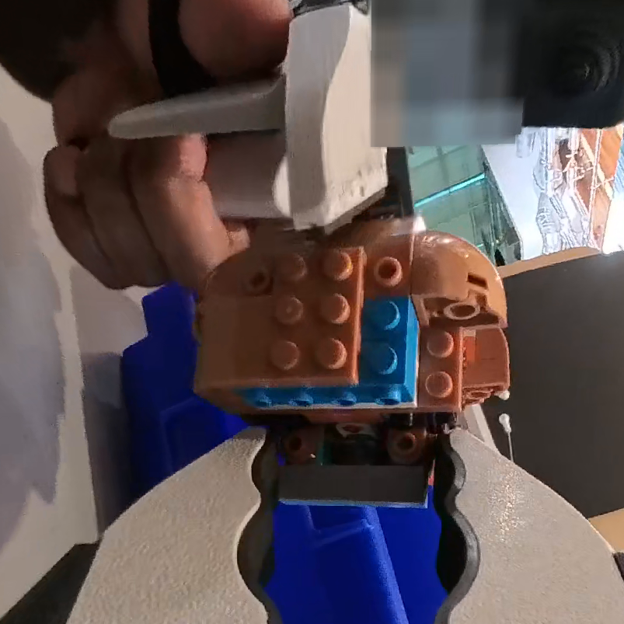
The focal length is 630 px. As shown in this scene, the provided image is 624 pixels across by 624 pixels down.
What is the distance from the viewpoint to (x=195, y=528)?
9.3 centimetres

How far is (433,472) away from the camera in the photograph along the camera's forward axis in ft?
0.417

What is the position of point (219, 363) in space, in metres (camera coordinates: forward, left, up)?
(0.115, 0.016, -0.010)

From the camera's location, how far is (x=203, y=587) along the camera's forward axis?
0.263 ft

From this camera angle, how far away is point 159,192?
19.6 centimetres

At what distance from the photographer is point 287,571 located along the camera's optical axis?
0.697ft

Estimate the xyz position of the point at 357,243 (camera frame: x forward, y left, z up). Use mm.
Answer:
(118, -8, 11)

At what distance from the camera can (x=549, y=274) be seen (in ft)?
2.375

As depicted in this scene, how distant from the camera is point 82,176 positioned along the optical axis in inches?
8.14

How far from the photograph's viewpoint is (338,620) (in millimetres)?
193

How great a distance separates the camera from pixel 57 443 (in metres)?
0.238
